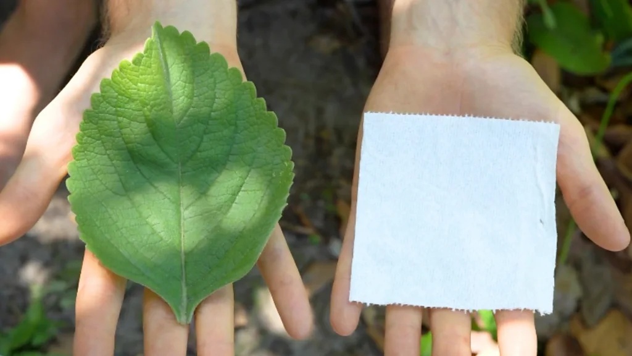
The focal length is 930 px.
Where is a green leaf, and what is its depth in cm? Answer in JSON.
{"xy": [178, 172], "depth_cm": 48.2}
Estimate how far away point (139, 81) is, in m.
0.476
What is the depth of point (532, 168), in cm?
51.1
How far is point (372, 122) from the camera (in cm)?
51.8
